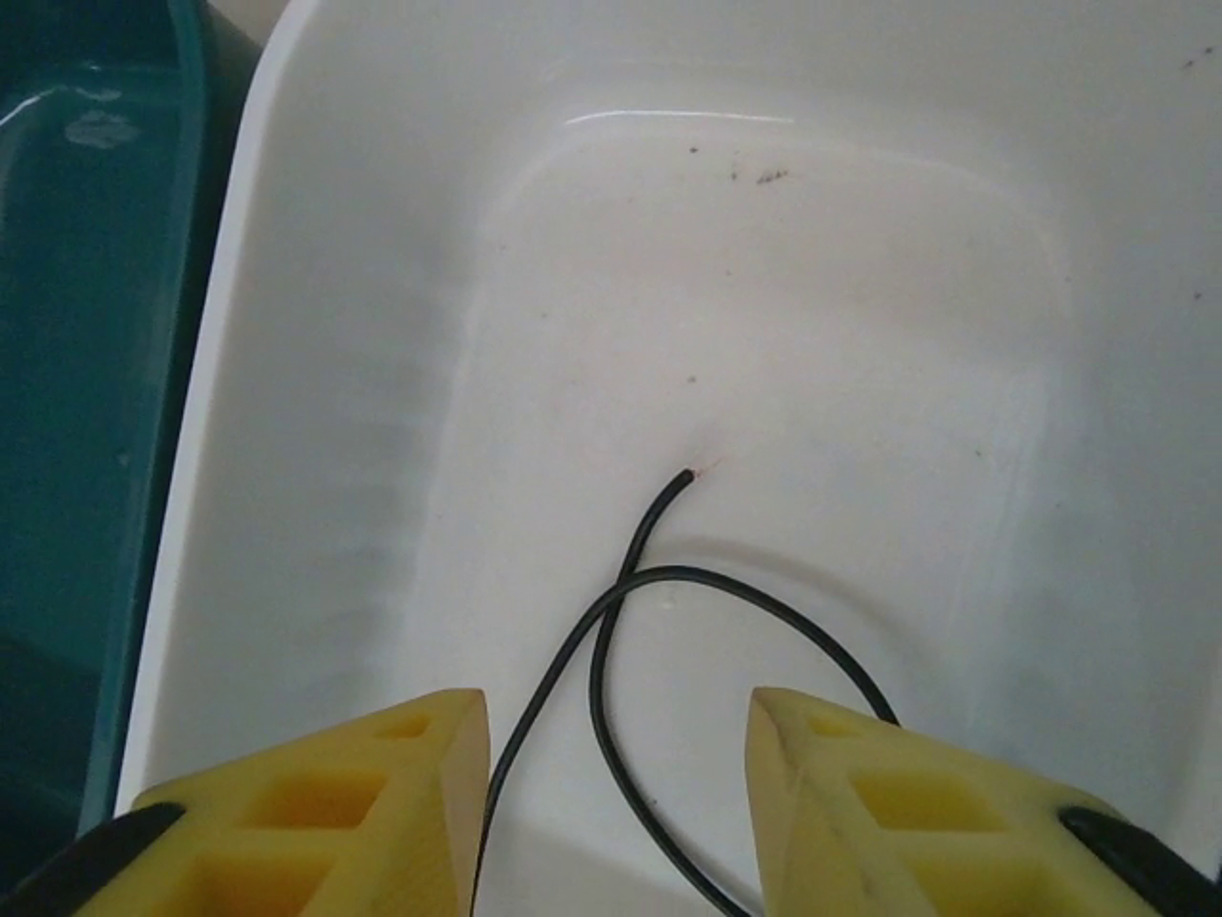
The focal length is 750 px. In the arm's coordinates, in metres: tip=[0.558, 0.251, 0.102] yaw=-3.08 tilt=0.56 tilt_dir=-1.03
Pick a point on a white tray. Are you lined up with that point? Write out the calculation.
White tray: at (346, 383)
Where the gripper would land: (712, 619)
Gap right in the picture ≈ -0.075 m
Gap up in the picture ≈ 0.051 m
Picture right, in the arm's axes = (cos(yaw), sin(yaw)) = (cos(-3.08), sin(-3.08)) = (-0.998, -0.062)
Picture up, in the arm's axes = (-sin(yaw), cos(yaw)) = (0.062, -0.998)
Move = gap right × picture right + gap up × picture up = -0.075 × (-0.998, -0.062) + 0.051 × (0.062, -0.998) = (0.078, -0.046) m
Target = tip + move = (0.558, 0.251) + (0.078, -0.046) = (0.636, 0.205) m
Distance to move = √(0.078² + (-0.046)²) = 0.091 m
Lined up (within 0.02 m)? 0.091 ≥ 0.02, so no
